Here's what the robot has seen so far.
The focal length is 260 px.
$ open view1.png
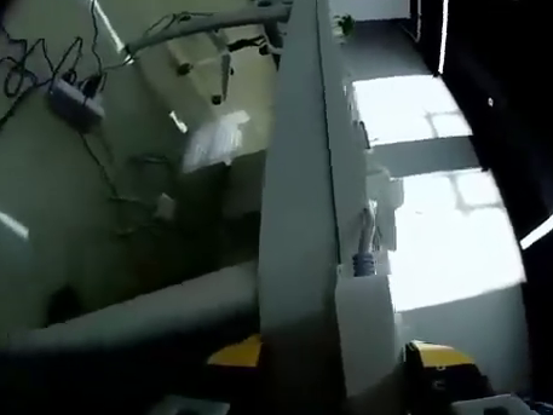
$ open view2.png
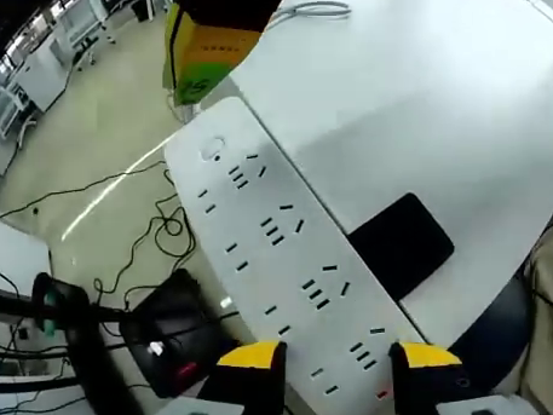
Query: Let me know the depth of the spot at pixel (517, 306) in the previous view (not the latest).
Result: 180.6 centimetres
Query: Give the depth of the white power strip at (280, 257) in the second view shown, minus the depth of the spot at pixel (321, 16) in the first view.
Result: -25.6 centimetres
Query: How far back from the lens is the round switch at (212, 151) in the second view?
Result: 17.2 centimetres
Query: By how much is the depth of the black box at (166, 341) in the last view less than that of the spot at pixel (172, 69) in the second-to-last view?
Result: 24.3 centimetres
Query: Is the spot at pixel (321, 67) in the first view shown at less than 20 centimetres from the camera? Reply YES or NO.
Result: NO
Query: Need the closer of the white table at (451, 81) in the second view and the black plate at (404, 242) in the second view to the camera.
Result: The black plate
